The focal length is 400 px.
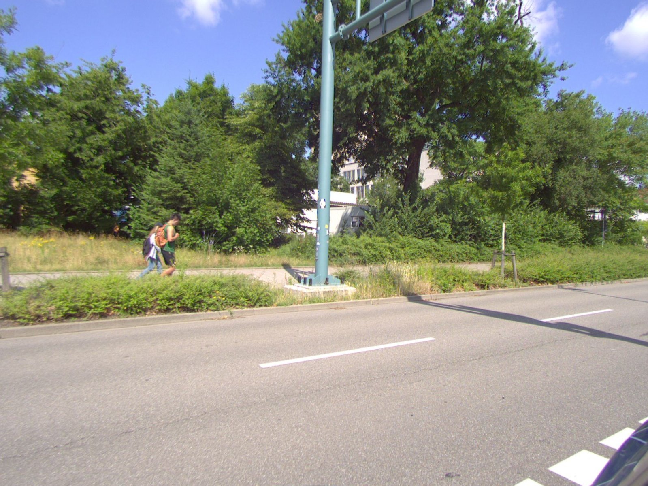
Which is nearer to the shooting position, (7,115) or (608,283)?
(7,115)

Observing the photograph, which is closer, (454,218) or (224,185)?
(224,185)

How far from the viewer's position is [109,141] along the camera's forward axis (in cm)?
2098

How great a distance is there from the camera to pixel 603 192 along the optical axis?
28985 millimetres

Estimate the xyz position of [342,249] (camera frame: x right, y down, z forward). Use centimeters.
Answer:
(76, 26, 1731)

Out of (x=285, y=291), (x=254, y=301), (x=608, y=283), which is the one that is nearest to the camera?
(x=254, y=301)

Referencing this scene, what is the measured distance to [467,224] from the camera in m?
22.8

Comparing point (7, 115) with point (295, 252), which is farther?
point (295, 252)

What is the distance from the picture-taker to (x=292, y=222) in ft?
98.4

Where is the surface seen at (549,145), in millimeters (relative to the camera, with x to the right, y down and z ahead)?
(15194, -6334, 27260)

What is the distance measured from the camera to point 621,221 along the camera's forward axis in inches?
1324

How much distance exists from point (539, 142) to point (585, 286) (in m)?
16.6

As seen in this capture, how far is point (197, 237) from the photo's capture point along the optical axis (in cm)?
1729

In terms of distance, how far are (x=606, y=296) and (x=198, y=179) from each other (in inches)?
614

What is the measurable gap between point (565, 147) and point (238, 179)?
22572 millimetres

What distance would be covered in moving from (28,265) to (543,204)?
3113 centimetres

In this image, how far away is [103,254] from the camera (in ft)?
46.6

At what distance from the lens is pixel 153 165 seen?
75.3ft

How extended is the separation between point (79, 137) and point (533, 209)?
28331mm

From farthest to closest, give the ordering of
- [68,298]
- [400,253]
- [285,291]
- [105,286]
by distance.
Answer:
[400,253] > [285,291] > [105,286] > [68,298]

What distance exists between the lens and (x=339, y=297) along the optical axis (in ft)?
31.0

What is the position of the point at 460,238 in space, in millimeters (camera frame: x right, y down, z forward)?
(7152, -216, 21232)

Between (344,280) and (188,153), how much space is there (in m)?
11.8
